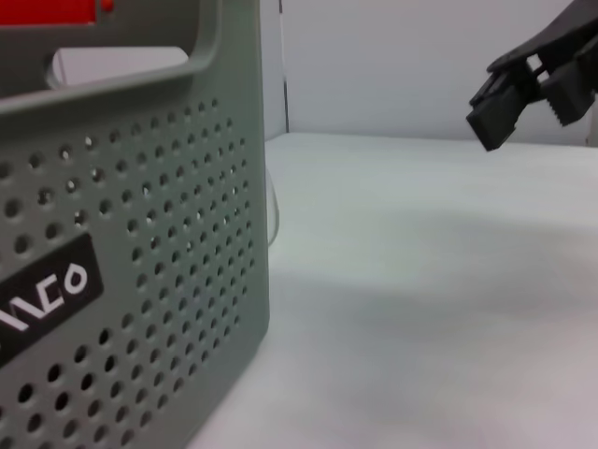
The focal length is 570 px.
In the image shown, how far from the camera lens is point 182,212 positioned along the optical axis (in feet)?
0.71

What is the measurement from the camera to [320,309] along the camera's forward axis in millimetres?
351

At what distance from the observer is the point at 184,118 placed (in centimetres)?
21.1

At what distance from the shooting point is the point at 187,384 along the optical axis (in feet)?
0.76

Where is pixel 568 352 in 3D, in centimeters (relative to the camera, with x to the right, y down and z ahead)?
(14.2, 6.4, 29.6)

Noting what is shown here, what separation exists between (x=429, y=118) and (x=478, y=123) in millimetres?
476

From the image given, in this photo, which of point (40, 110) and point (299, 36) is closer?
point (40, 110)

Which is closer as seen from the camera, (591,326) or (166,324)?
(166,324)

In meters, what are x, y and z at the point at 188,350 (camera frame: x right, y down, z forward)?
(-0.043, 0.050, 0.234)

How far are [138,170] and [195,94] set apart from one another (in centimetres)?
4.3

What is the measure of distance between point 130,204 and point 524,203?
39.9cm

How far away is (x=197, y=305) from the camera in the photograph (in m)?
0.23

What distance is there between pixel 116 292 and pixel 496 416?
17.5cm

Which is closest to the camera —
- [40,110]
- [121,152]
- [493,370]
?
[40,110]

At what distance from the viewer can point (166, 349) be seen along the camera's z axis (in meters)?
0.22

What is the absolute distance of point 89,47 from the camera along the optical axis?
0.34 m

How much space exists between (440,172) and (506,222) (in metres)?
0.15

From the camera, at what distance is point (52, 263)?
16.2 cm

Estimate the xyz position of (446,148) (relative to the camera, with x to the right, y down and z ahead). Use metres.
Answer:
(0.183, -0.095, 0.682)

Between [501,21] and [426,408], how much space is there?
0.55 meters

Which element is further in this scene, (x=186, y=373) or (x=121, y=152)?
(x=186, y=373)

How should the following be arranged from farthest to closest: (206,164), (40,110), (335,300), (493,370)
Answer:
(335,300)
(493,370)
(206,164)
(40,110)

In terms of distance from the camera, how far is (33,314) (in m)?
0.16
